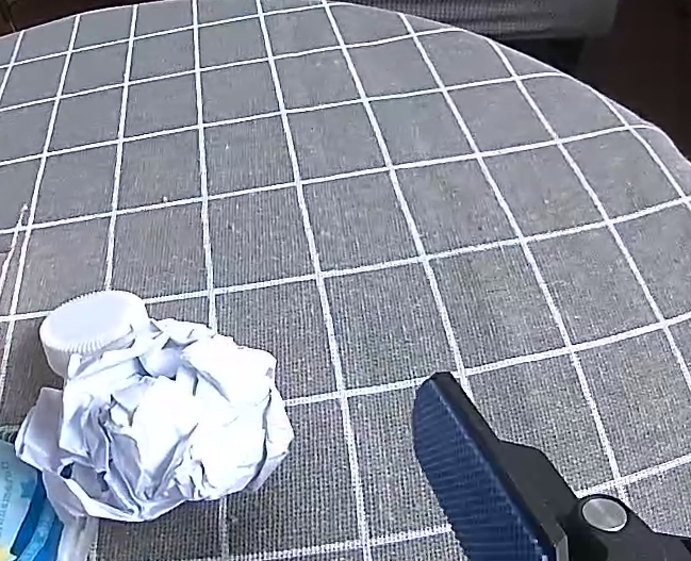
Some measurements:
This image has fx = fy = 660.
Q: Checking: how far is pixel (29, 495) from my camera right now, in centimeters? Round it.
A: Estimated at 14 cm.
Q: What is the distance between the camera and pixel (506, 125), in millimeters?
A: The depth is 235 mm.
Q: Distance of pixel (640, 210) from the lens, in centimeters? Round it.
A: 20 cm or so.
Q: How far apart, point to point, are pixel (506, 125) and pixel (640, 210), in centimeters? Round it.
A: About 6 cm, straight-line.
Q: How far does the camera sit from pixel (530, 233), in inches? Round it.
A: The camera is 8 in from pixel (530, 233).
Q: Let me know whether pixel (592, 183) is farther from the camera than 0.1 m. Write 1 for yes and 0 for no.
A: 1
